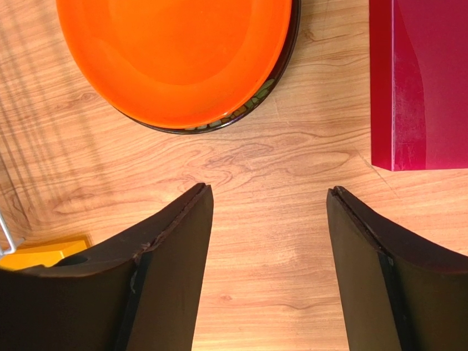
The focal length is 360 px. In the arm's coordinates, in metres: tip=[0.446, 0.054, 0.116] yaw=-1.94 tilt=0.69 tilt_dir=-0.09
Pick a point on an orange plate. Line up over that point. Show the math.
Orange plate: pixel (175, 15)
Going straight down, the gripper lands at: (301, 144)
Error right in the picture ≈ -0.082 m
Error up in the picture ≈ 0.084 m
Picture right, in the arm's axes = (cos(yaw), sin(yaw)) = (cos(-1.94), sin(-1.94)) = (-0.361, -0.933)
Picture up, in the arm's axes = (-sin(yaw), cos(yaw)) = (0.933, -0.361)
Move = error right × picture right + error up × picture up = -0.082 × (-0.361, -0.933) + 0.084 × (0.933, -0.361) = (0.108, 0.046) m
New position = tip + move = (0.446, 0.054) + (0.108, 0.046) = (0.554, 0.100) m
Length of the move = √(0.108² + 0.046²) = 0.117 m
Already lined up (within 0.02 m)? 0.117 ≥ 0.02, so no
